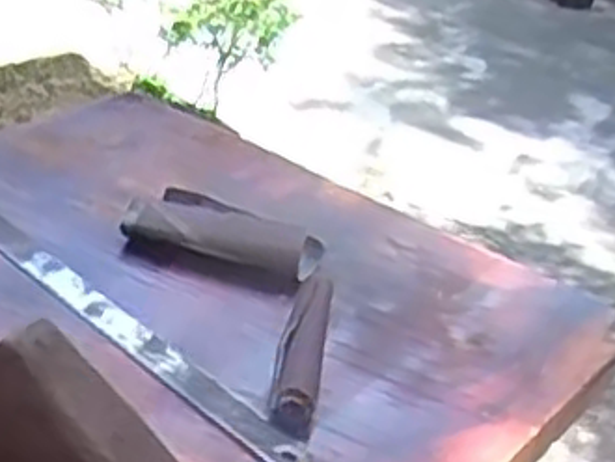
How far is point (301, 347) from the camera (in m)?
0.508
